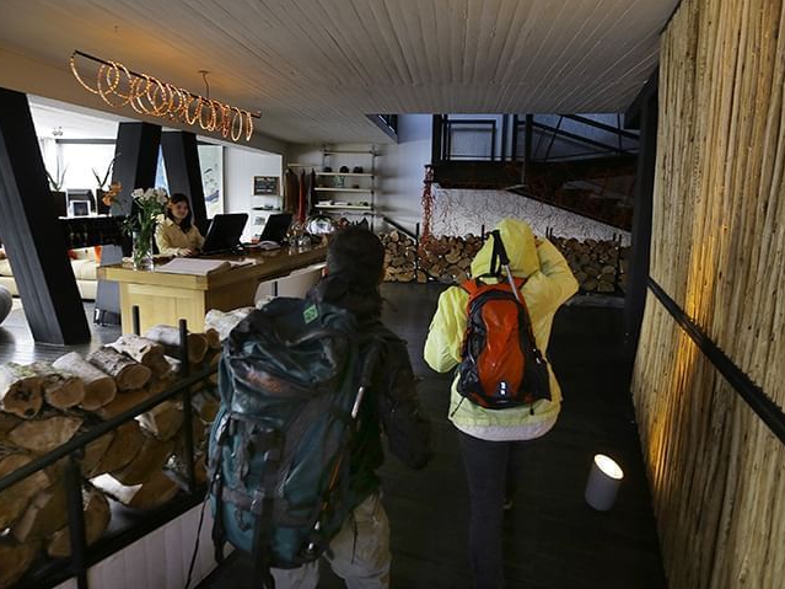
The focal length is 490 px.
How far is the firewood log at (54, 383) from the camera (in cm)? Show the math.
Endpoints: (29, 366), (84, 390)
Actual size ≈ 19.4 cm
Size in the image = sqrt((84 - 29)^2 + (390 - 366)^2) = 60 px
Depth = focal length * actual size / size in the image = 490 * 19.4 / 60 = 158.4 cm
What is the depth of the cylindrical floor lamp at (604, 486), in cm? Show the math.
Endpoints: (611, 457), (594, 509)
Actual size ≈ 27.0 cm
Size in the image = sqrt((611 - 594)^2 + (509 - 457)^2) = 55 px
Depth = focal length * actual size / size in the image = 490 * 27.0 / 55 = 240.5 cm
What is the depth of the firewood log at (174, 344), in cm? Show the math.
Endpoints: (144, 335), (211, 349)
Actual size ≈ 30.5 cm
Size in the image = sqrt((211 - 144)^2 + (349 - 335)^2) = 68 px
Depth = focal length * actual size / size in the image = 490 * 30.5 / 68 = 219.8 cm
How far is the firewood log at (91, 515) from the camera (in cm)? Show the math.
Endpoints: (100, 492), (54, 558)
Actual size ≈ 27.2 cm
Size in the image = sqrt((100 - 54)^2 + (558 - 492)^2) = 80 px
Depth = focal length * actual size / size in the image = 490 * 27.2 / 80 = 166.6 cm
